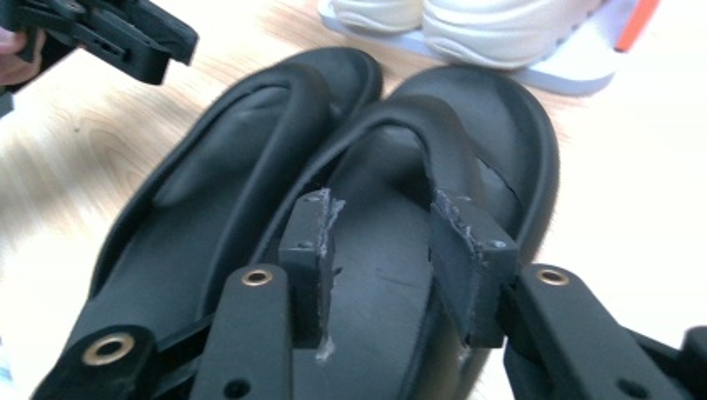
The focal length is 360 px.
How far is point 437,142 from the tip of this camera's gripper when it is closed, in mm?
57

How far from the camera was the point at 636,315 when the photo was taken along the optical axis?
152 millimetres

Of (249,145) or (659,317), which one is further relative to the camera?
(249,145)

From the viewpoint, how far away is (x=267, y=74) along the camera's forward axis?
0.208 m

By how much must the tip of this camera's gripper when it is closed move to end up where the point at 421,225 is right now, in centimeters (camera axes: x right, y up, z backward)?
(2.6, -0.7, -7.4)

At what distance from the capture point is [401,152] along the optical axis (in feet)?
0.677

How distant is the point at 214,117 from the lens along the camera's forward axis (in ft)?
0.703

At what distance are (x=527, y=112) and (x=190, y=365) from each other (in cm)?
19.2

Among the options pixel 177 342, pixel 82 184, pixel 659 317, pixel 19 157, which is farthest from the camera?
pixel 19 157

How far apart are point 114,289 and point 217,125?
10.6 cm

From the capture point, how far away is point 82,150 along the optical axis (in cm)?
32.2

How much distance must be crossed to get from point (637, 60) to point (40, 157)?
48.0 cm

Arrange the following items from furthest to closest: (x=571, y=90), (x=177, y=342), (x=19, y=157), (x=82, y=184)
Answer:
(x=19, y=157) > (x=82, y=184) > (x=571, y=90) > (x=177, y=342)

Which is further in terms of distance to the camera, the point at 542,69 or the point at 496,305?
the point at 542,69

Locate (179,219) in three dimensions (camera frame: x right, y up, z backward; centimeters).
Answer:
(-9.7, -1.1, -20.3)

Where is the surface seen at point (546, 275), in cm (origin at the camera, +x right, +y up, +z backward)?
(3.8, -1.5, -7.1)

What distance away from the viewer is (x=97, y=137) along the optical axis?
0.327 metres

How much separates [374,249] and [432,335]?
0.258ft

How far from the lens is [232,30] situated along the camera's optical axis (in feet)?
1.191

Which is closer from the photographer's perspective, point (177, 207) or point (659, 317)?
point (659, 317)

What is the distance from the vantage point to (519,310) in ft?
0.224

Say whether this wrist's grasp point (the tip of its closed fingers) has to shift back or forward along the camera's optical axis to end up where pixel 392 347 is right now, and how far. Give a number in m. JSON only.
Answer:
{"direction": "forward", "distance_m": 0.051}

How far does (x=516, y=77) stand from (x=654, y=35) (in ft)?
0.289

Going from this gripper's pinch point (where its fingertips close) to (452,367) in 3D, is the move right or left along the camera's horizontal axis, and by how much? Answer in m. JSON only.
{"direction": "right", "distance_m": 0.025}

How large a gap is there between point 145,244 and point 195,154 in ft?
0.190

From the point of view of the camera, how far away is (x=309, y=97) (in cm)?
19.6

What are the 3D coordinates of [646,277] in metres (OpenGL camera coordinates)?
(0.130, -0.034, -0.159)
